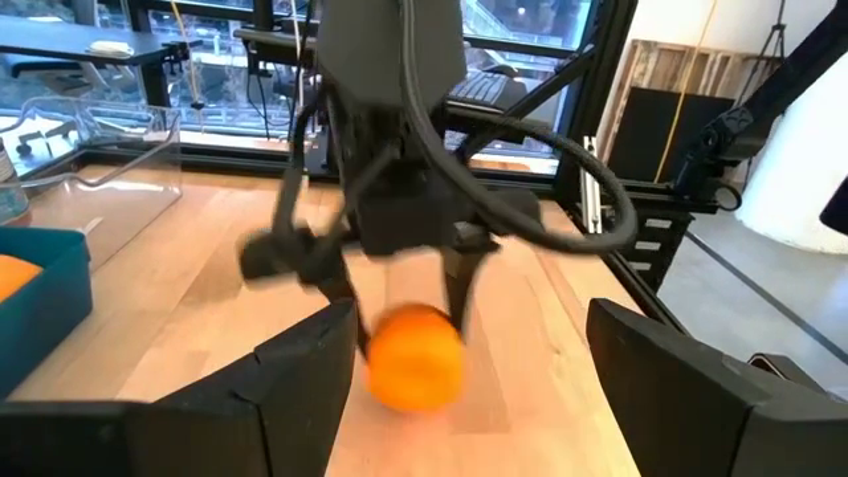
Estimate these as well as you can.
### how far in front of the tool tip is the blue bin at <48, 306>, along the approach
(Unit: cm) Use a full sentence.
For the fingertips to be even with the blue bin at <48, 306>, the arm must advance 18.3 cm.

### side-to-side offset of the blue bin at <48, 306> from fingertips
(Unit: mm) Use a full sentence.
The TCP must translate sideways to align with the blue bin at <48, 306>, by 294 mm to the left.

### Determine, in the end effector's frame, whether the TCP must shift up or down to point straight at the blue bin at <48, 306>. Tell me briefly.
Go down.

